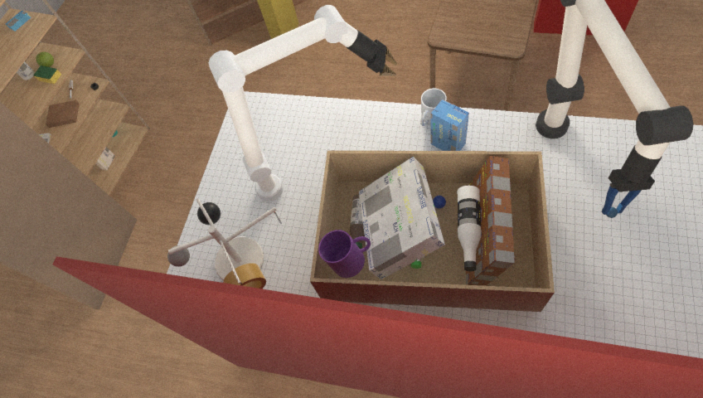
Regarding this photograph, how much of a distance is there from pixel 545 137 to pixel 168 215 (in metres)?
1.883

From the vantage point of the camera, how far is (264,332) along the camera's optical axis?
1379 millimetres

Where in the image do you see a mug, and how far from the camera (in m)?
[338, 249], 1.404 m

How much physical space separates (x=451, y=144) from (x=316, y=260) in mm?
571

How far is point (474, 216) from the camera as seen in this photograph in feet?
4.421

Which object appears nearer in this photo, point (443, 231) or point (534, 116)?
point (443, 231)

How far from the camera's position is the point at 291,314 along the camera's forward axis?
1.114 m

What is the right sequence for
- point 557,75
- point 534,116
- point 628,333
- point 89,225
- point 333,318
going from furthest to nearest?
1. point 89,225
2. point 534,116
3. point 557,75
4. point 628,333
5. point 333,318

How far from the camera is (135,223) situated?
265.1cm

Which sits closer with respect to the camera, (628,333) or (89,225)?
(628,333)

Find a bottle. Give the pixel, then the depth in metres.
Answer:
[469, 224], 1.336 metres

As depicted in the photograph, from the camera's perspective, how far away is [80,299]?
2.320 m

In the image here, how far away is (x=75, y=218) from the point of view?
7.310 ft

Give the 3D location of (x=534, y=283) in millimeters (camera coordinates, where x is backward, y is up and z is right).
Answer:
(-1413, -231, 502)

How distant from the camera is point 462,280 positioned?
144.3cm

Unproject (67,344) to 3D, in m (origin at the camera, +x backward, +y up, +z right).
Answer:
(-2.396, -0.677, -1.322)

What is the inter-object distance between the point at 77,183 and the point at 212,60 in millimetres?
1368

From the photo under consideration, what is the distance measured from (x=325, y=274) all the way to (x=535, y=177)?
65.2 cm

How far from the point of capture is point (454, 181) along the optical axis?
157.8 cm

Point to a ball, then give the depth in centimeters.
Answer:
(210, 212), 147.2 centimeters
